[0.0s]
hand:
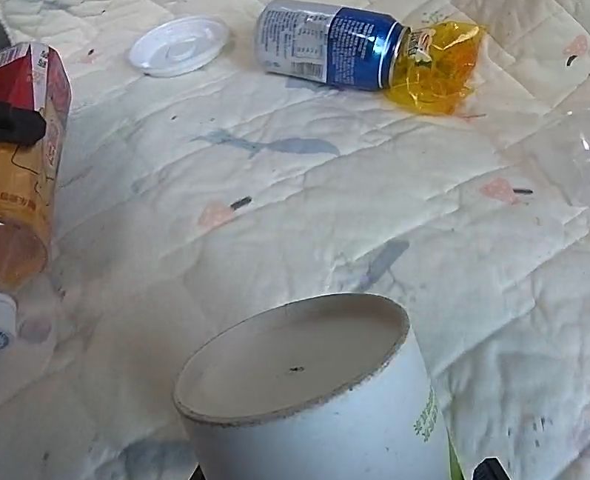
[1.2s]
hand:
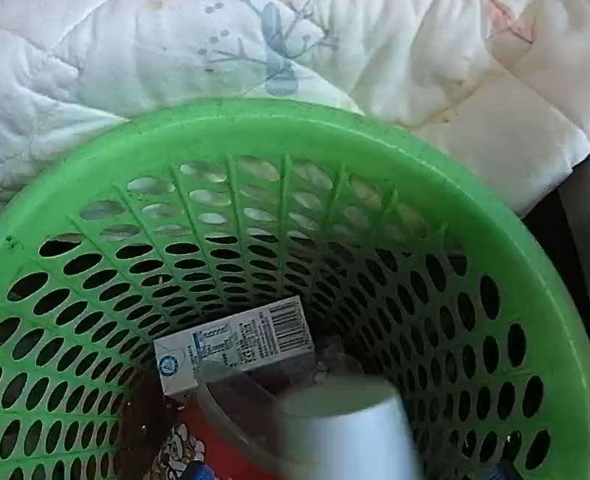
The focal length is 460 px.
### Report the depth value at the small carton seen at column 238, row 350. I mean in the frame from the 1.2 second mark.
28.8 centimetres

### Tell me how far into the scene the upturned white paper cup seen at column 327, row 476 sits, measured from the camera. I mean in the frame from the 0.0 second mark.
7.8 centimetres

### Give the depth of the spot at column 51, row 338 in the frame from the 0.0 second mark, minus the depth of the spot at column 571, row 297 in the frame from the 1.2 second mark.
6.4 centimetres

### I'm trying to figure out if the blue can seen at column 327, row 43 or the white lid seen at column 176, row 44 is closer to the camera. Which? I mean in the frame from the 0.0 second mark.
The blue can

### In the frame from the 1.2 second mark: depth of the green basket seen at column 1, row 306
16.1 centimetres

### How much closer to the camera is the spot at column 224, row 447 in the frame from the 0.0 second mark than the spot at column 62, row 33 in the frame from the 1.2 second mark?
6.3 centimetres

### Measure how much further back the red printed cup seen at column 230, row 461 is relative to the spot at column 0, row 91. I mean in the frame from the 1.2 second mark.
7.4 centimetres

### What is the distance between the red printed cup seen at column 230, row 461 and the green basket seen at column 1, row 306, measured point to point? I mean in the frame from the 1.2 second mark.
14.3 centimetres

